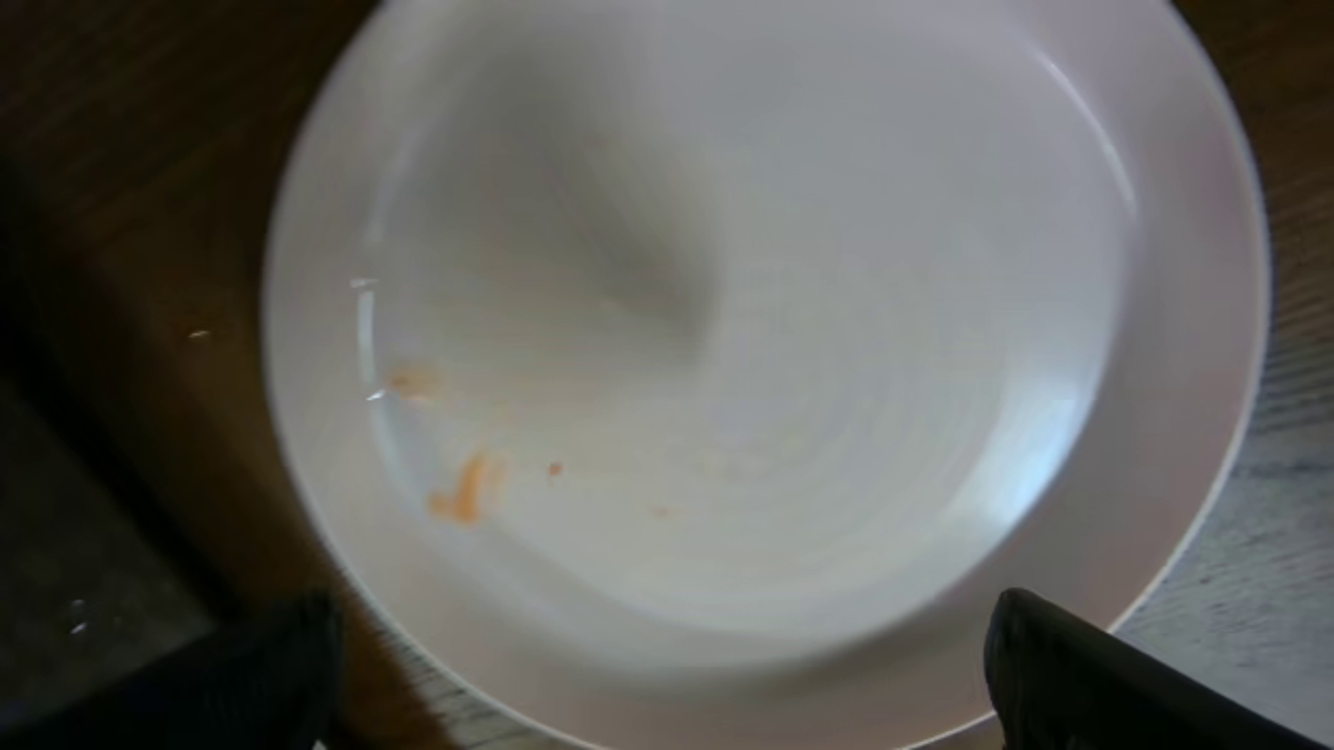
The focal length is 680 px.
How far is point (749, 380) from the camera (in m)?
0.16
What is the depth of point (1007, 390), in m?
0.15
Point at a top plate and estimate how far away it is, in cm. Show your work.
Pixel: (772, 313)
Opposite edges: (267, 375), (1255, 375)
Span in the image = 1255 - 267 = 988 px
Physical span: about 20.3 cm
Distance from the camera = focal length * physical span / span in the image = 680 * 20.3 / 988 = 14.0 cm
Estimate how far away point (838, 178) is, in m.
0.14
